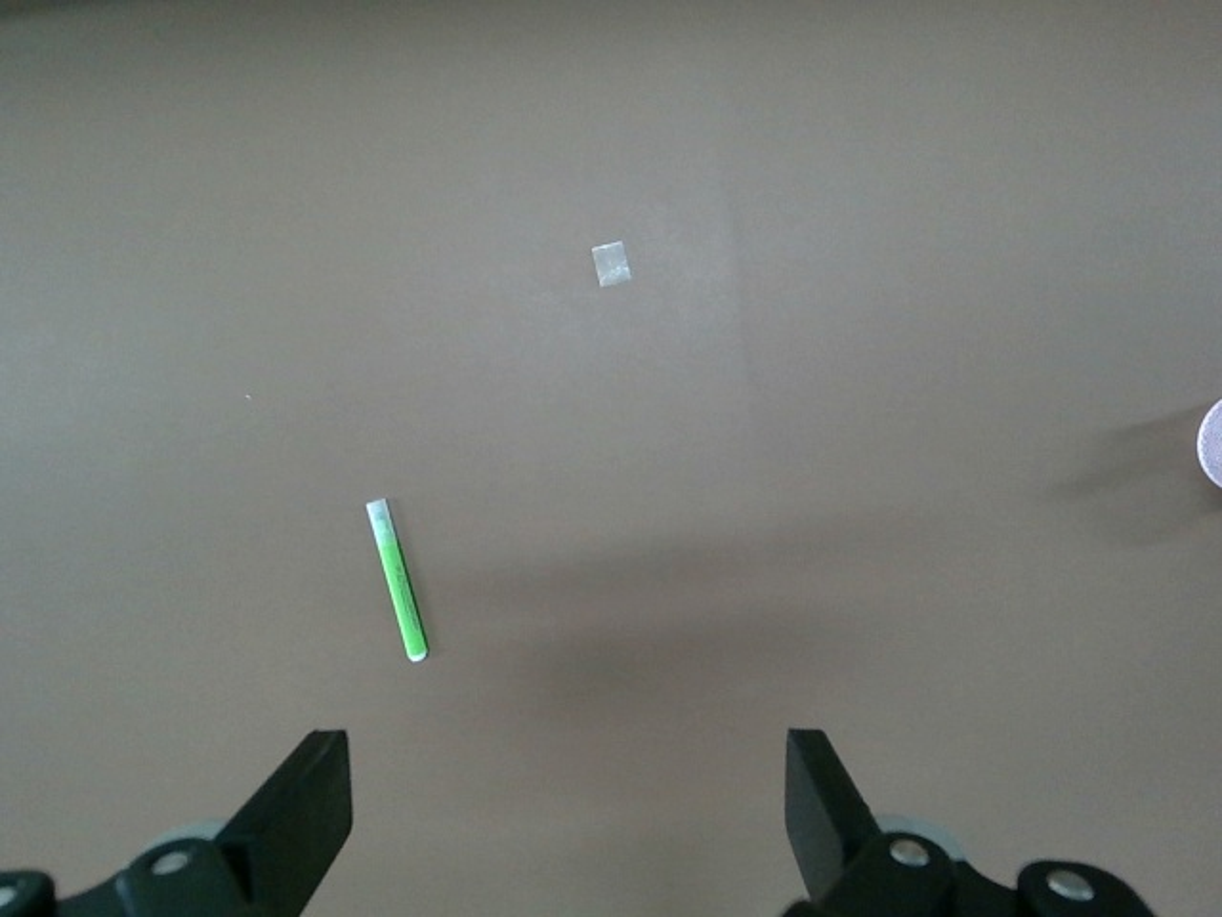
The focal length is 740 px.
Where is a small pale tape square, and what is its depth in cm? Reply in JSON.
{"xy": [613, 268], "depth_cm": 55.7}
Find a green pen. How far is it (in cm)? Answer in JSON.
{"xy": [379, 514], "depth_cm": 58.0}
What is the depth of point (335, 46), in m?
0.55
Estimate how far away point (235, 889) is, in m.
0.10
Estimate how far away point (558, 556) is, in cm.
58.1
